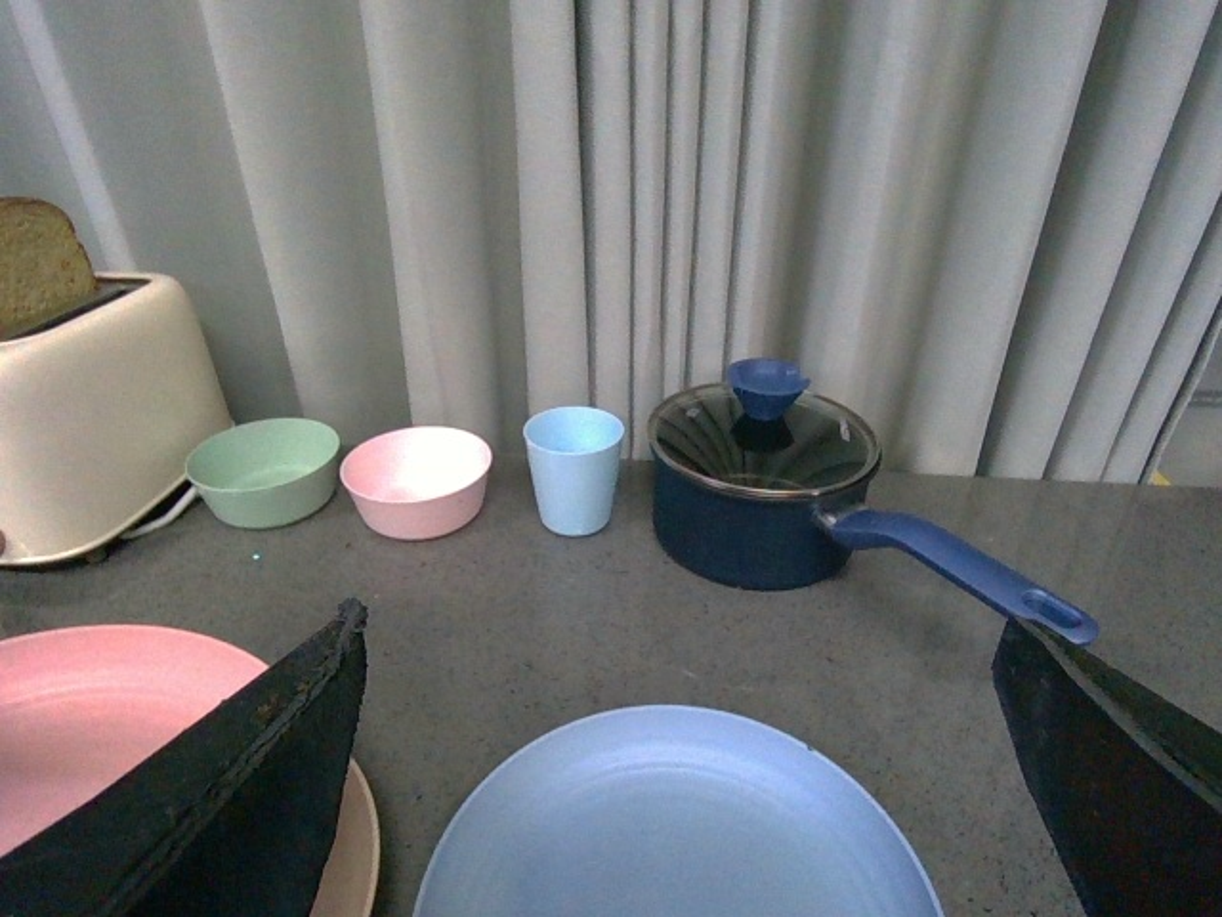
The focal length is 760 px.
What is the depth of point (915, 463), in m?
0.70
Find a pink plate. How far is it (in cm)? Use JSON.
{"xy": [96, 726], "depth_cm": 40.4}
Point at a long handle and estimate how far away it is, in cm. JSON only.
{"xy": [965, 566], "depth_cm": 41.3}
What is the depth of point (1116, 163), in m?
0.53
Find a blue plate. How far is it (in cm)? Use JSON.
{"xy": [669, 824], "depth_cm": 37.5}
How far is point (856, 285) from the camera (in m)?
0.60
